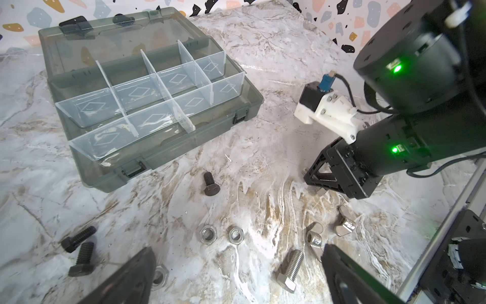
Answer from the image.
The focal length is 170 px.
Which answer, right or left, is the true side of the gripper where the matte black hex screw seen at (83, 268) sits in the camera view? Left.
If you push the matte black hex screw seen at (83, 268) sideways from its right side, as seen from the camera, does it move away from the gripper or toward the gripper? Away from the gripper.
